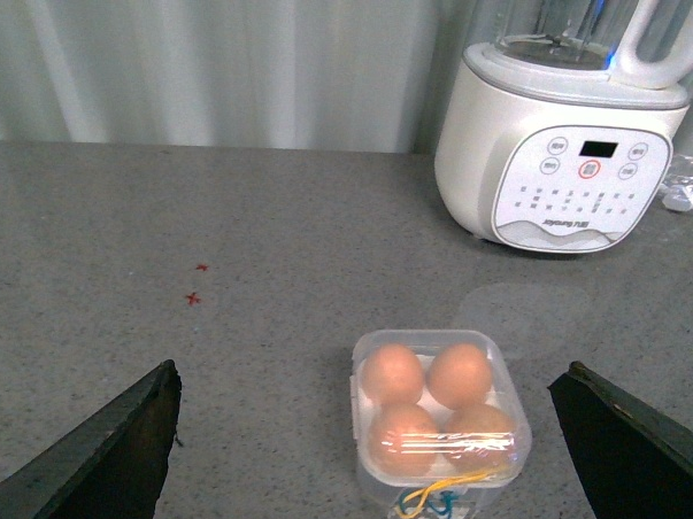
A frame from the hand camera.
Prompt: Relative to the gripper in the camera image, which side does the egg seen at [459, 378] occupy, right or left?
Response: Right

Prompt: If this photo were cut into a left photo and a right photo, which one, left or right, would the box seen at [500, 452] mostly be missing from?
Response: Left

